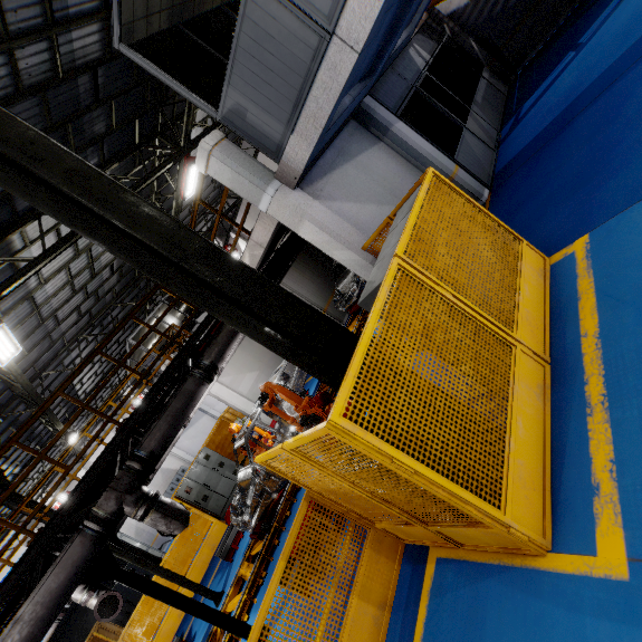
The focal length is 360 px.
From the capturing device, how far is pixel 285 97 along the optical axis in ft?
17.3

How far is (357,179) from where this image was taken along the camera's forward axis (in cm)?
760

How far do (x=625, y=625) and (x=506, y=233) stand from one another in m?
4.35

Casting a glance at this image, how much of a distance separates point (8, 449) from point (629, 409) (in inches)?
338

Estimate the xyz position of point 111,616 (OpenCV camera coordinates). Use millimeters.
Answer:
(-4899, 6924, 8238)

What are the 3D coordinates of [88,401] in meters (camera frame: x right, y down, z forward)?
(-4.39, 1.53, 6.79)

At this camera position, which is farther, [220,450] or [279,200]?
[220,450]

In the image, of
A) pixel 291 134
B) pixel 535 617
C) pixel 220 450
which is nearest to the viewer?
pixel 535 617

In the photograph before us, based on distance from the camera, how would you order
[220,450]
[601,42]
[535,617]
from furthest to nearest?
1. [220,450]
2. [601,42]
3. [535,617]

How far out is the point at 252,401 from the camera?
15.6 metres

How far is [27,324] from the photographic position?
1155 centimetres

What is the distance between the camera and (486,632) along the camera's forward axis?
9.86 ft

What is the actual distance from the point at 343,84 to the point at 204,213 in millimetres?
17649

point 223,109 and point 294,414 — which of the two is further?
point 294,414

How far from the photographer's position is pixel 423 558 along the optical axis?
408 cm

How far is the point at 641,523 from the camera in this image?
8.23ft

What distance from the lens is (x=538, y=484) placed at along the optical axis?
10.6 ft

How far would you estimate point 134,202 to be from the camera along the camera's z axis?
10.0 feet

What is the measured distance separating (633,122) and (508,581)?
21.3 ft

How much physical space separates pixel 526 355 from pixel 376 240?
10.3 ft

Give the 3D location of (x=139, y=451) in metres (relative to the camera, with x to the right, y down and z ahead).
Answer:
(-3.21, 2.32, 6.31)

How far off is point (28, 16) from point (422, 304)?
8.39 m

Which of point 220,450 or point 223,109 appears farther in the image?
point 220,450
